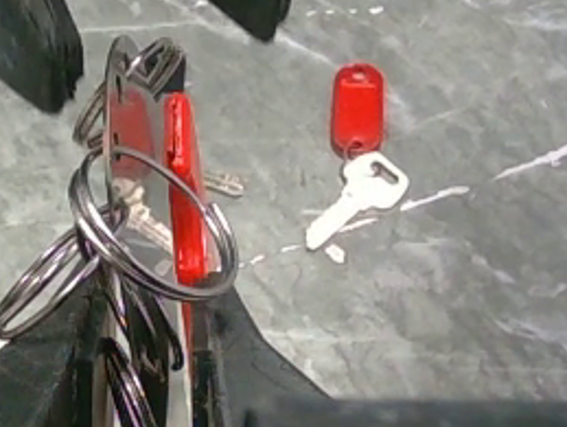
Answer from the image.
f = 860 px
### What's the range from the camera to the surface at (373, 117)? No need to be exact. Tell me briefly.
It's about 38 centimeters away.

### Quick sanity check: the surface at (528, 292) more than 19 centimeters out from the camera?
yes

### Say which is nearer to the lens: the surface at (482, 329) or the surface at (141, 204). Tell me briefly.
I'd say the surface at (141, 204).

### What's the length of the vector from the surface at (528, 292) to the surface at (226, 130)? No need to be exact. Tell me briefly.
About 14 centimeters apart.

